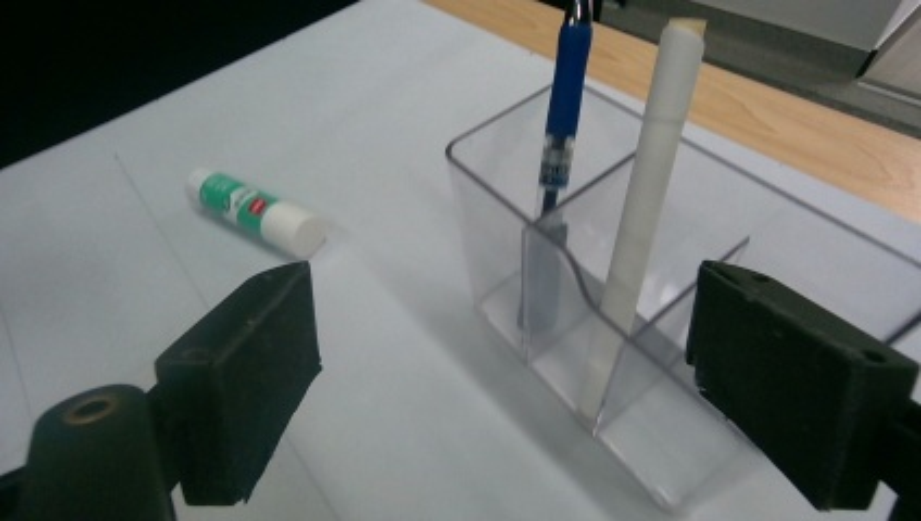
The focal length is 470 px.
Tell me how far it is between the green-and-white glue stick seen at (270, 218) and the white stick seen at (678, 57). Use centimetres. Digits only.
21.4

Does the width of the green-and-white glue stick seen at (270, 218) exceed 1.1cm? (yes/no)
Yes.

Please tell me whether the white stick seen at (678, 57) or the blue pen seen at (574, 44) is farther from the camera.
blue pen

